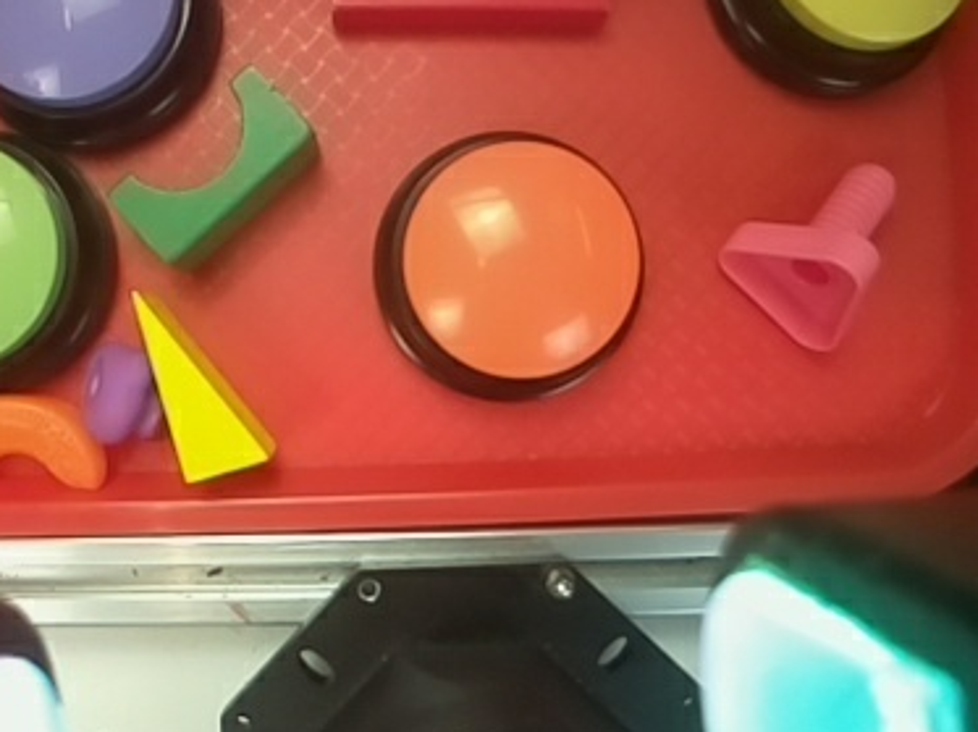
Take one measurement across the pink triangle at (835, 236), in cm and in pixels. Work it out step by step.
Physical span ≈ 6.0 cm
Edge pixels: (762, 311), (893, 179)
Span in pixels = √((893 − 762)² + (311 − 179)²) = 186 px
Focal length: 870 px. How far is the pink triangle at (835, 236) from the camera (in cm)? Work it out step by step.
Distance from the camera = focal length × physical span / span in pixels = 870 × 6.0 / 186 = 28.1 cm
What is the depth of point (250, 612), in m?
0.29
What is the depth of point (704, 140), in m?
0.30
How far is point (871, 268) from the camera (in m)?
0.25
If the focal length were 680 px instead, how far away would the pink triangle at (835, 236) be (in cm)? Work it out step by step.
Distance from the camera = focal length × physical span / span in pixels = 680 × 6.0 / 186 = 21.9 cm
